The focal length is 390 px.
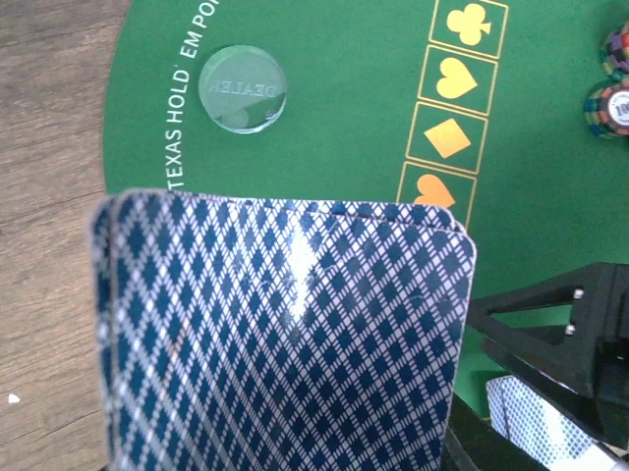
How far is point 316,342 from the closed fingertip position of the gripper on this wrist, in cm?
3.7

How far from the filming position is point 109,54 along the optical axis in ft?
0.883

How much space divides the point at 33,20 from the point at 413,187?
292mm

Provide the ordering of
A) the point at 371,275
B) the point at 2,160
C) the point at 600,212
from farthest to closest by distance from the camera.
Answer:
the point at 600,212
the point at 2,160
the point at 371,275

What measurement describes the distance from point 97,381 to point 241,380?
0.252 meters

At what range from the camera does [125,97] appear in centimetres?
26.7

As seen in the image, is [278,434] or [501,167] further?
[501,167]

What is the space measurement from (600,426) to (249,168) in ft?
0.845

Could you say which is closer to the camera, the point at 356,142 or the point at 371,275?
the point at 371,275

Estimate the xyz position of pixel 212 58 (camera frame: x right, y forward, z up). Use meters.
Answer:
(-0.073, 0.264, 0.125)

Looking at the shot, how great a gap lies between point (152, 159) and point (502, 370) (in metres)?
0.292

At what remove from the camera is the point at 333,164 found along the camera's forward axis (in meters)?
0.276

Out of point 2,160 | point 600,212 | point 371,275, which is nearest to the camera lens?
point 371,275

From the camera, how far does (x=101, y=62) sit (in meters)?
0.268

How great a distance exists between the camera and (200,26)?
27.3cm

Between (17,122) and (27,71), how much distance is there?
36 millimetres

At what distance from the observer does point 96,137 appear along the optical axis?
266 mm

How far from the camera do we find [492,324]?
22.4cm

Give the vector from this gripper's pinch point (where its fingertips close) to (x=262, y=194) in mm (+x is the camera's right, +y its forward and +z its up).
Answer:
(-40, 176, 66)

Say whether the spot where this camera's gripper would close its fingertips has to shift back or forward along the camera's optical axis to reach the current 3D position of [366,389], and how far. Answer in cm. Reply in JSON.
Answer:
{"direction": "back", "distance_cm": 3.1}

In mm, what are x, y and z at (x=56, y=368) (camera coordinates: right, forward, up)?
(-178, 258, -88)

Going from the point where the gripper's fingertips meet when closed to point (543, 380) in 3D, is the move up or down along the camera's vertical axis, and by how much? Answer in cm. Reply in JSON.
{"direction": "down", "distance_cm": 5.0}

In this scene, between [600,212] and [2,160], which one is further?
[600,212]

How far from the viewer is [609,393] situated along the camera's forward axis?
17.1 centimetres

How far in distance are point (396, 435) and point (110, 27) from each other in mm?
318

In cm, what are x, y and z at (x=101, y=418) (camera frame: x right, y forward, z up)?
(-14.7, 25.9, -12.2)

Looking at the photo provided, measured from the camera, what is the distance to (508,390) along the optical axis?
0.886 ft
